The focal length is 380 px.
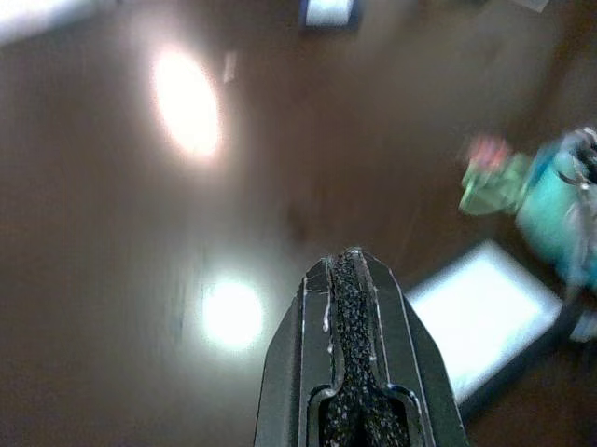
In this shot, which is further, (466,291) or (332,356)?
(466,291)

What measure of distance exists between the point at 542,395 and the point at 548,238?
0.081 m

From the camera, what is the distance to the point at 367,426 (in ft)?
0.202

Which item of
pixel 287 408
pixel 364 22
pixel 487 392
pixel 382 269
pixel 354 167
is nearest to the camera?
pixel 287 408

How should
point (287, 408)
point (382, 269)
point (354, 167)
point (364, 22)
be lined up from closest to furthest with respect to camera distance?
point (287, 408) → point (382, 269) → point (354, 167) → point (364, 22)

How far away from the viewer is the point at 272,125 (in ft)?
0.959

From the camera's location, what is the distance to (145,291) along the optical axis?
0.203 m

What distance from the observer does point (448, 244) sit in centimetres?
20.6

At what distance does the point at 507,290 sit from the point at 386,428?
0.158 meters

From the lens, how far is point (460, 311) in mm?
189

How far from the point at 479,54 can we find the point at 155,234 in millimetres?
310

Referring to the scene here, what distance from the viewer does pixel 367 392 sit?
6.5 centimetres

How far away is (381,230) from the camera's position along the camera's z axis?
216mm

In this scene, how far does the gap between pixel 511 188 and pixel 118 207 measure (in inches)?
9.59

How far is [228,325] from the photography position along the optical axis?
0.188 metres

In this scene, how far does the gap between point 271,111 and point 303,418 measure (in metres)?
0.273

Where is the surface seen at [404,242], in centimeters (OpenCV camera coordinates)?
(5.4, 1.1, 20.7)

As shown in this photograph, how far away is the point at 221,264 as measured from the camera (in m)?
0.212

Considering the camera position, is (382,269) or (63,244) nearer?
(382,269)

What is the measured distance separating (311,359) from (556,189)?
19.9 cm

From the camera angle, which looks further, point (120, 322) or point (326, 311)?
point (120, 322)

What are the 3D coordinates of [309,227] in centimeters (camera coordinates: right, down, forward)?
(0.3, 0.3, 22.3)

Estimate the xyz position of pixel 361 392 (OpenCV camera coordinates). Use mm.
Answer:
(10, 29, 65)
